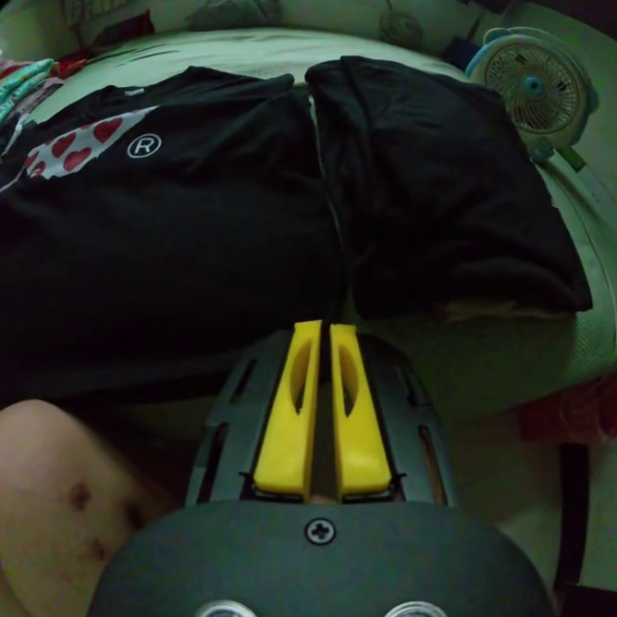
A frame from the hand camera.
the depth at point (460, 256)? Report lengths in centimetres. 13.7
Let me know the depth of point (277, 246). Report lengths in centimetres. 19.1
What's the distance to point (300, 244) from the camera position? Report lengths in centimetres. 19.4
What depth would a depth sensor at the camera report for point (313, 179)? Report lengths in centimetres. 22.0
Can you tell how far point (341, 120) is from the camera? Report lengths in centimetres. 19.9
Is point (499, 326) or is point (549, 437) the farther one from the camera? point (549, 437)
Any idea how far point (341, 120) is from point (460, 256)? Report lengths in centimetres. 16.2
